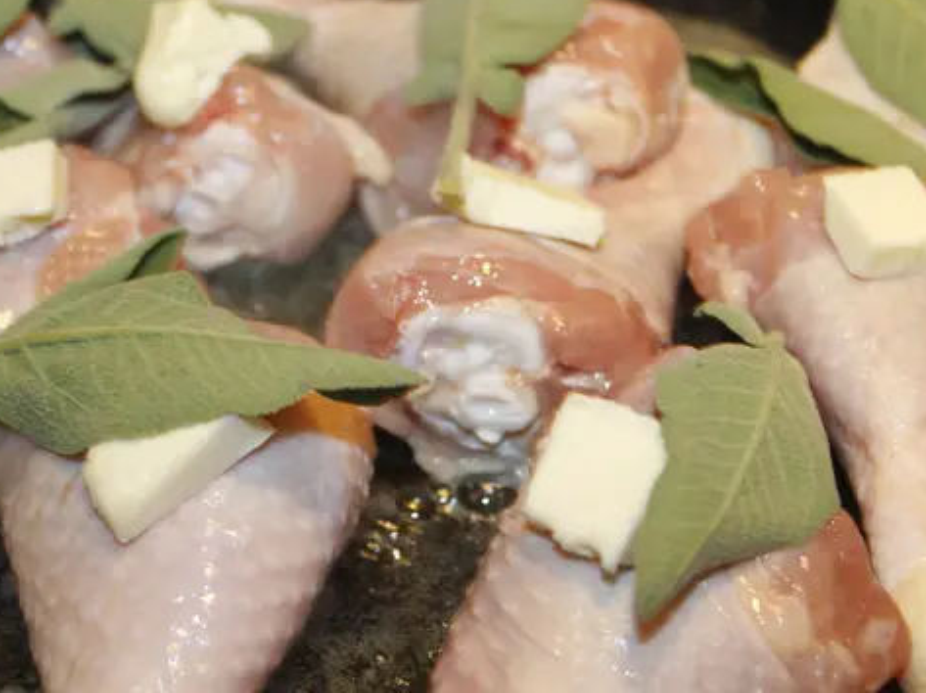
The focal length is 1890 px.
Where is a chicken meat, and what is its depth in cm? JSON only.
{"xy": [535, 304], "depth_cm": 33.3}
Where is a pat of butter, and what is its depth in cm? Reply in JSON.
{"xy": [165, 470], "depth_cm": 30.1}
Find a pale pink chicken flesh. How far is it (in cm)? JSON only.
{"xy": [380, 57], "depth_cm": 40.6}
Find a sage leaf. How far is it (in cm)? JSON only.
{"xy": [161, 367], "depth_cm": 30.4}
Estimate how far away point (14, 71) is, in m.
0.40
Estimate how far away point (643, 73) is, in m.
0.38
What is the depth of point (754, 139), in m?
0.39
